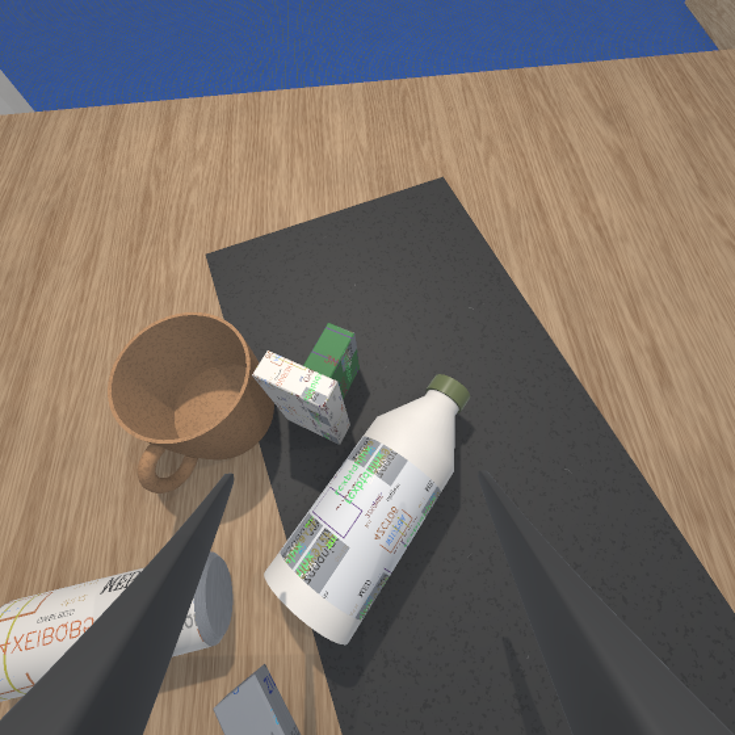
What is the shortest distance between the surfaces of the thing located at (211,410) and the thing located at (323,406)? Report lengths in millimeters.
approx. 8mm
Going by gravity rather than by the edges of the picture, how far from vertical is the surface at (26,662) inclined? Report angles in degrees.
approx. 71°
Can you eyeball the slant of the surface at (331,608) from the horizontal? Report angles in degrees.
approx. 26°
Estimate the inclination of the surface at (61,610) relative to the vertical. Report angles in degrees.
approx. 60°
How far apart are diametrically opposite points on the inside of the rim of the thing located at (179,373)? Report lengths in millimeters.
approx. 87mm
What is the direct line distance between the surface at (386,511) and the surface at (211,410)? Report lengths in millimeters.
approx. 171mm
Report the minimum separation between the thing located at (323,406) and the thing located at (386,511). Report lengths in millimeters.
approx. 17mm
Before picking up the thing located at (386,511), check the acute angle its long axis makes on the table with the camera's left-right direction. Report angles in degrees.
approx. 54°
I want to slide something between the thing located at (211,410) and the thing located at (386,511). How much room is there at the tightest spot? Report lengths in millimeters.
approx. 68mm
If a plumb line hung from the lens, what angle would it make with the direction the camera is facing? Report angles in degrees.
approx. 24°
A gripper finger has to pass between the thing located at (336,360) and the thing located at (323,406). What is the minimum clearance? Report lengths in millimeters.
approx. 7mm
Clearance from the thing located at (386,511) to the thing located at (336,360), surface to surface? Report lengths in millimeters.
approx. 36mm
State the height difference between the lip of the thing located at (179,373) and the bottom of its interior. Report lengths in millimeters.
approx. 74mm
